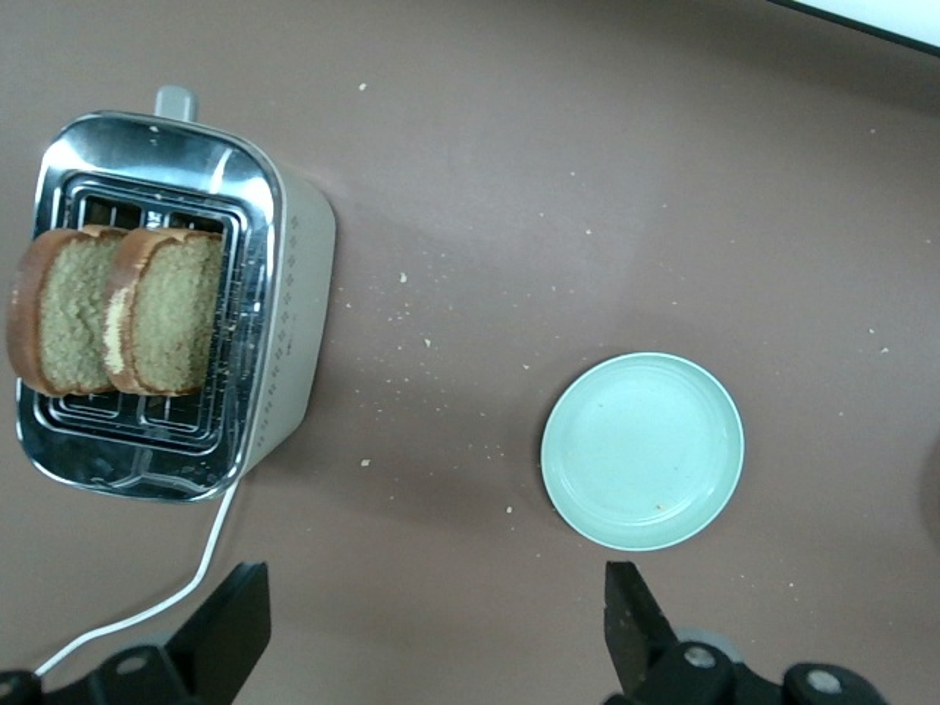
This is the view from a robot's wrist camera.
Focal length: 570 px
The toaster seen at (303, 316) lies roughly 0.325m from the fingertips.
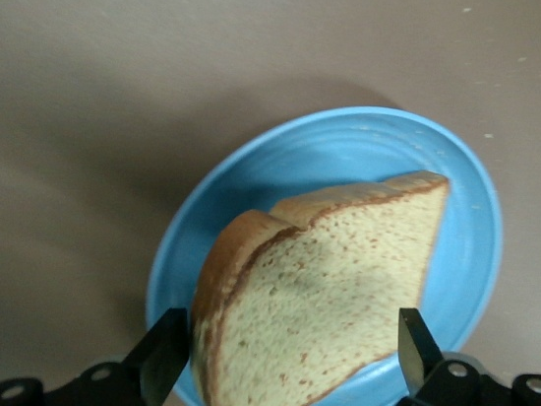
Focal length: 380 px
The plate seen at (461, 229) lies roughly 0.121m from the fingertips.
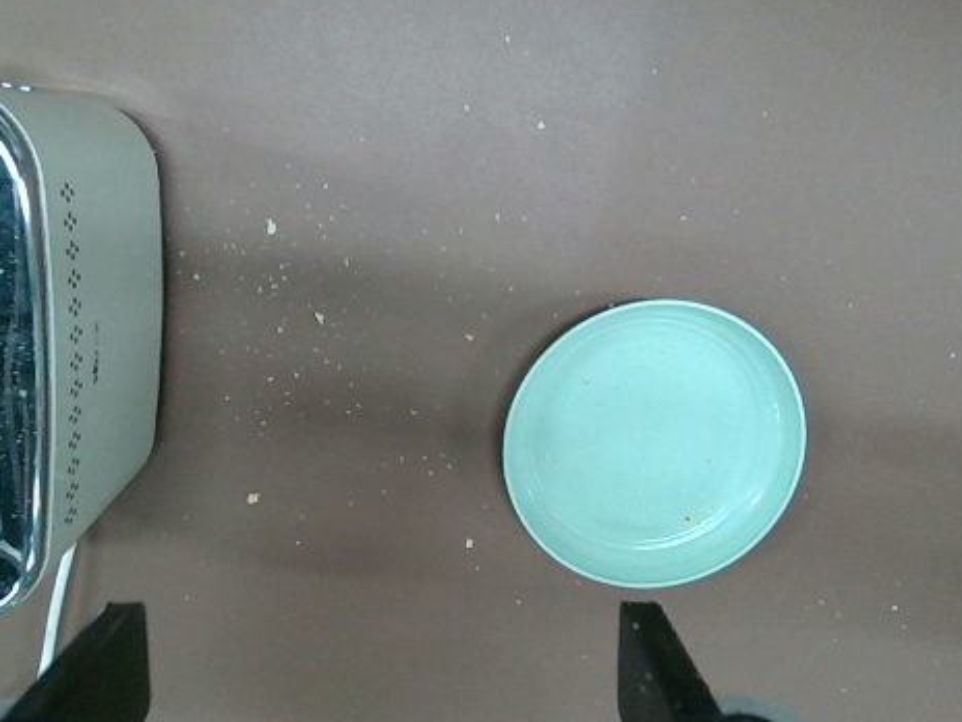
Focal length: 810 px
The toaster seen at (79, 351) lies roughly 0.270m from the fingertips.
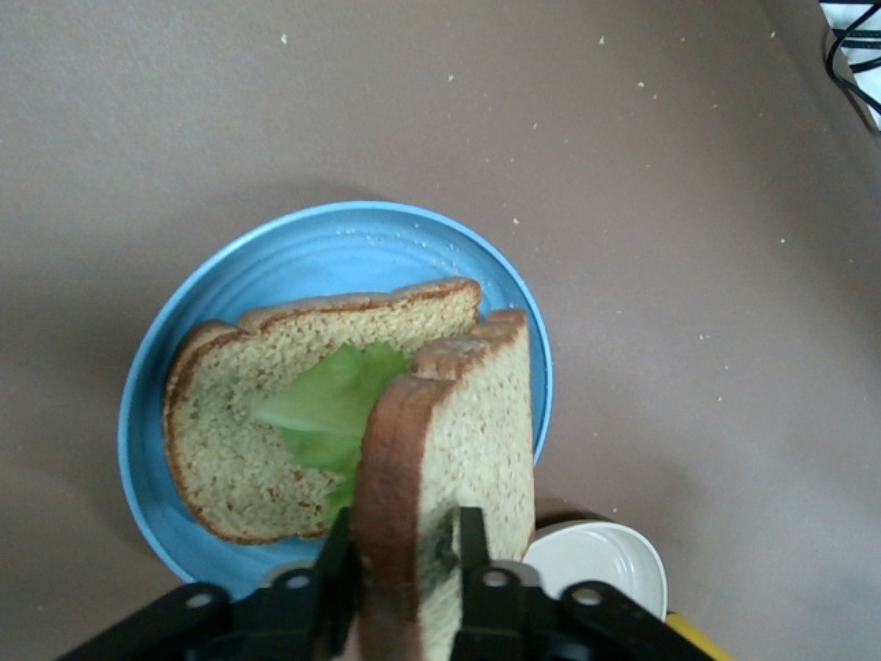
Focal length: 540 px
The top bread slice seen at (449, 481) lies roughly 0.035m from the fingertips.
